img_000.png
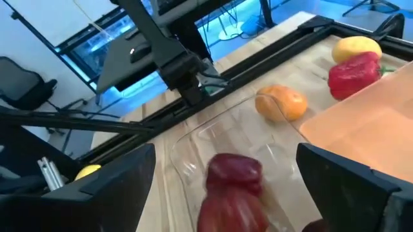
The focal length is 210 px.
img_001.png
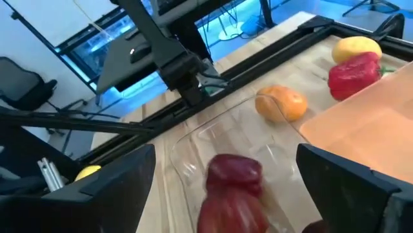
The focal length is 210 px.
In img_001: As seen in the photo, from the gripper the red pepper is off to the right.
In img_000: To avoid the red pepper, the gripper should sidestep left.
